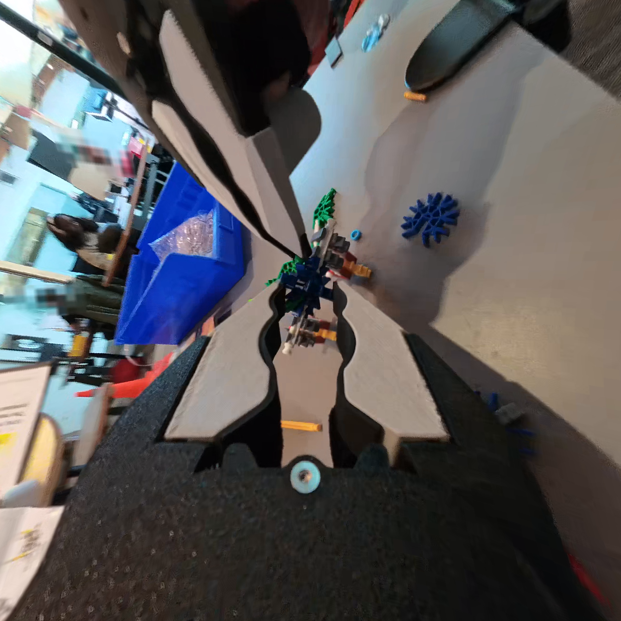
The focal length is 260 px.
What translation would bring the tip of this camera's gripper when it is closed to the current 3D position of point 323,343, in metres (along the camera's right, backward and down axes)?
(0.011, -0.076, 0.044)

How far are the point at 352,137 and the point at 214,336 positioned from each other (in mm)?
270

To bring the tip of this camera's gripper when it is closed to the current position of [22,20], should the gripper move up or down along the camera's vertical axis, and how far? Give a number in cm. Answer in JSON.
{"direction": "up", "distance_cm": 92.3}

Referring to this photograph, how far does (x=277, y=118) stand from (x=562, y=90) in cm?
16.1

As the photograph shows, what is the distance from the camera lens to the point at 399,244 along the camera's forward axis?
0.653 ft

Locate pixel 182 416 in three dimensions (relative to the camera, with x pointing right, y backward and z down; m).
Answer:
(-0.033, -0.067, 0.027)

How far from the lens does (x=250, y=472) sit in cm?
5.2

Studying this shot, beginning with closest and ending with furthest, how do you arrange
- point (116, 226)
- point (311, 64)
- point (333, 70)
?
point (333, 70) → point (311, 64) → point (116, 226)

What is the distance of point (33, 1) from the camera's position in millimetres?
3953

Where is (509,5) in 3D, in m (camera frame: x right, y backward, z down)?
(0.133, -0.174, -0.204)

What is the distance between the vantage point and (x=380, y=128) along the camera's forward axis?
9.61 inches

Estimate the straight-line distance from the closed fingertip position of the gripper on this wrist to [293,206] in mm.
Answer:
44

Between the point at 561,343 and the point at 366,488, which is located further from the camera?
the point at 561,343

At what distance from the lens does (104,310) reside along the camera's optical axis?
125.39 inches

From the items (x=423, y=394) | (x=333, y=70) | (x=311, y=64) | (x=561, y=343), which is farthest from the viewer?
(x=311, y=64)

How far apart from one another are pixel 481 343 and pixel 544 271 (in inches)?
1.84

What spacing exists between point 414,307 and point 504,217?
7.2cm

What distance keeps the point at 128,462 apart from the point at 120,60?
0.157m

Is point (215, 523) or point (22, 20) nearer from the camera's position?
point (215, 523)

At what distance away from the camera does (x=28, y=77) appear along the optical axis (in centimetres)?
434.1

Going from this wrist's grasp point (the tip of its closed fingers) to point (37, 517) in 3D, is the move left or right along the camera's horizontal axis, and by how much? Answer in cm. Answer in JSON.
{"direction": "left", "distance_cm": 18.5}

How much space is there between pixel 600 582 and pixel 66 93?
7.216 metres

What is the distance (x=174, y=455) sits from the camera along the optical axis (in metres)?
0.059

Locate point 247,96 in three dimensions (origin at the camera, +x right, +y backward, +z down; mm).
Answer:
(-23, -96, -79)

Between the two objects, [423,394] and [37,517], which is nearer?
[423,394]

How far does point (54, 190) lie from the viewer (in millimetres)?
4914

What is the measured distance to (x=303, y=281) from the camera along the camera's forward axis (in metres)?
0.151
